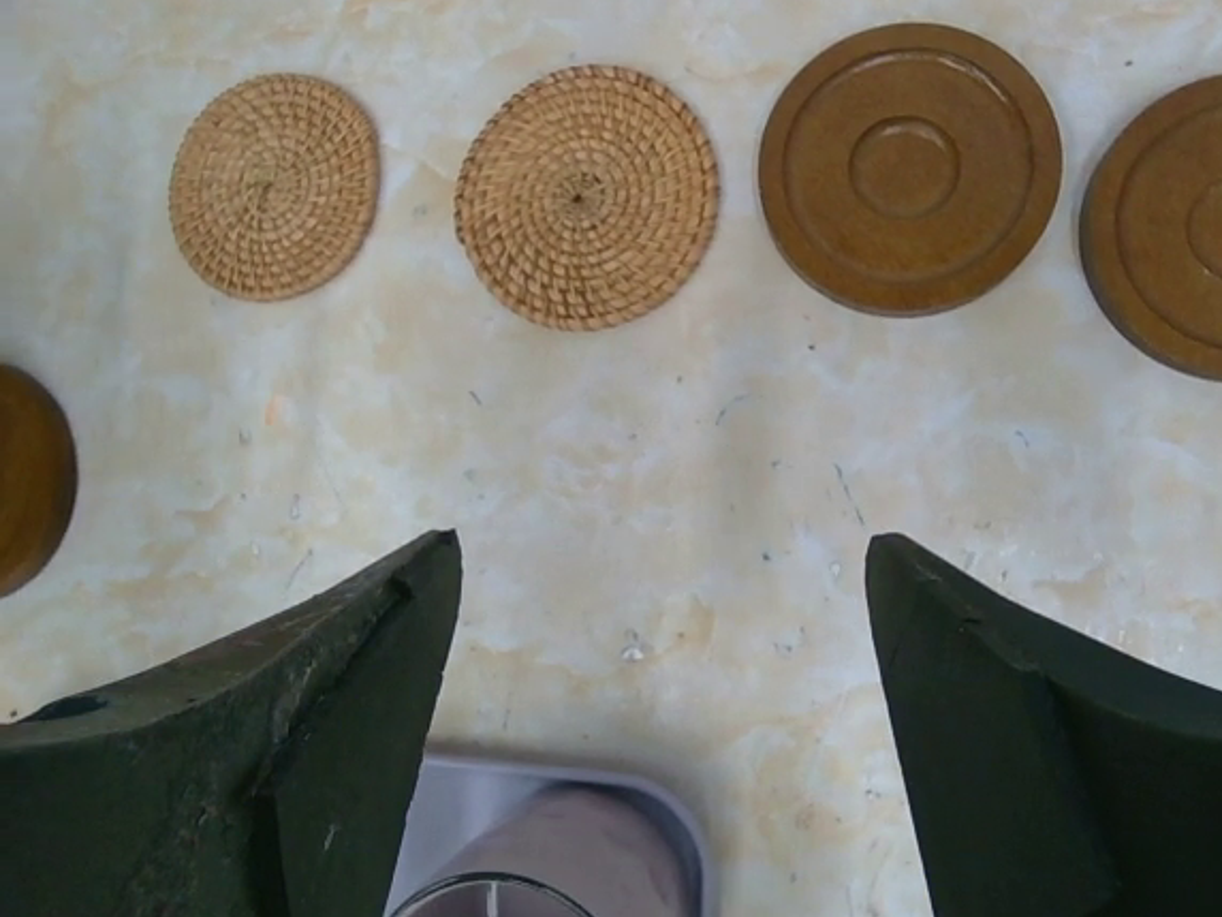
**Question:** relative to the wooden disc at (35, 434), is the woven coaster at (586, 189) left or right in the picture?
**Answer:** right

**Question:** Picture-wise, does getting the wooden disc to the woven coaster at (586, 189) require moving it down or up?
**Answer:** up

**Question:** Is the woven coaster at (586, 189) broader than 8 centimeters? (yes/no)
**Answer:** yes

